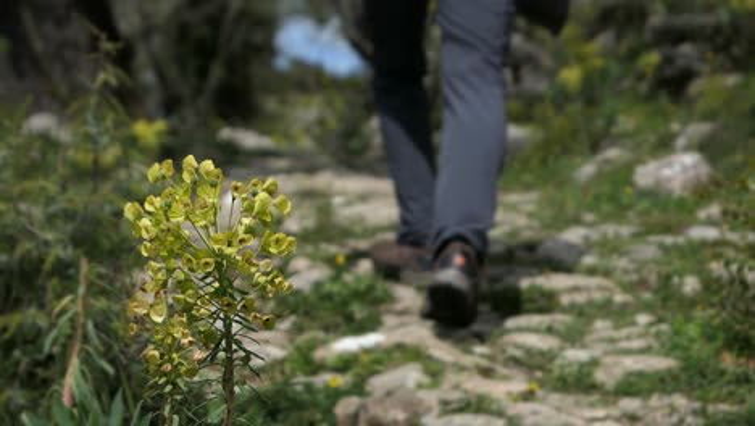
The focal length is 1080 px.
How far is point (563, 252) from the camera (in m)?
4.13
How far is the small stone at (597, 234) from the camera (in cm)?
450.4
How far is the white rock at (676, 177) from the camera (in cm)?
520.3
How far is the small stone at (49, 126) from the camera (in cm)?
671.7
